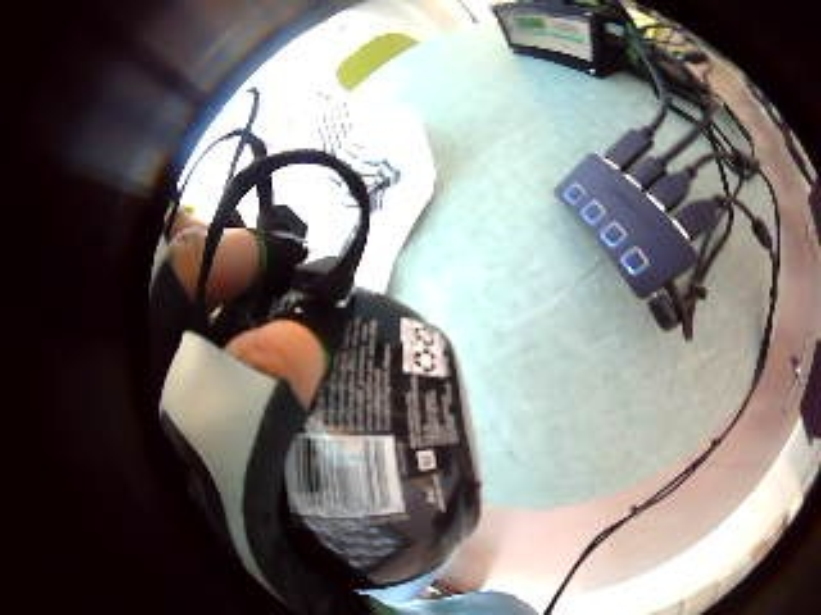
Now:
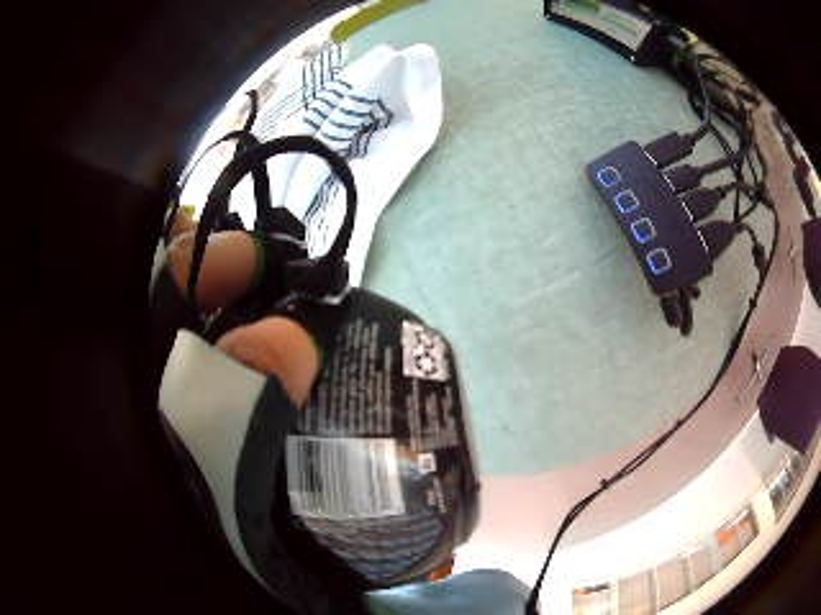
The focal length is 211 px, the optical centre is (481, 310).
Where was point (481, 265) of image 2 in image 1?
[475, 294]
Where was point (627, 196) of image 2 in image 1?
[593, 206]
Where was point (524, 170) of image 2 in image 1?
[505, 206]
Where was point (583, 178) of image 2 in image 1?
[557, 202]
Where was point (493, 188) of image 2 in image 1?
[481, 226]
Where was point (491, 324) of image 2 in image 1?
[488, 348]
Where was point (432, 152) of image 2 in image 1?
[431, 204]
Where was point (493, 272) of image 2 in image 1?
[487, 300]
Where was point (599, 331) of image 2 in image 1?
[595, 349]
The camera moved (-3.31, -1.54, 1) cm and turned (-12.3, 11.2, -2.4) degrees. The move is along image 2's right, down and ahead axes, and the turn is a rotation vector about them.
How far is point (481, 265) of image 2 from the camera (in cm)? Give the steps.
In image 1: (475, 294)
Lens distortion: small
Corrected for the turn = (475, 294) rotated by (12.3, -11.2, 2.4) degrees = (433, 245)
Shift in x = 433 - 481 = -48 px
Pixels from centre = 433 - 481 = -48 px
Depth = (focal length * move right - pixels from centre * move ahead) / shift = (211 * (-3.31) - (-48) * 1) / (-48) = (-698.41 - (-48)) / (-48) = -650.41 / (-48) = 13.6 cm
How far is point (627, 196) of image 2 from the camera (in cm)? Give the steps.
In image 1: (593, 206)
Lens distortion: too large to triangulate
Depth ~ 8.7 cm
